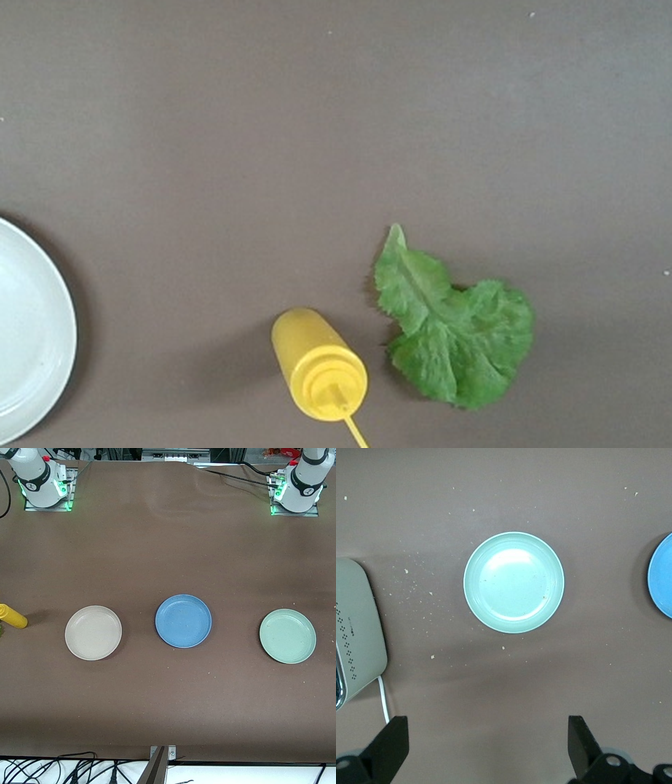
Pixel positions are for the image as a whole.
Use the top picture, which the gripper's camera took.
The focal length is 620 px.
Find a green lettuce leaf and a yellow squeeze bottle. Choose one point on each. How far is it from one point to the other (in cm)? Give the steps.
Green lettuce leaf: at (455, 332), depth ~ 50.9 cm
Yellow squeeze bottle: at (318, 363), depth ~ 37.3 cm
Gap in the image plane ~ 12.6 cm
Depth gap = 50.9 - 37.3 = 13.6 cm
Distance = sqrt(gap in the image plane**2 + depth gap**2) = sqrt(12.6**2 + 13.6**2) = 18.5 cm
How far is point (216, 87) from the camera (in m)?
0.487
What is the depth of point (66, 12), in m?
0.474
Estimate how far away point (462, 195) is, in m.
0.508
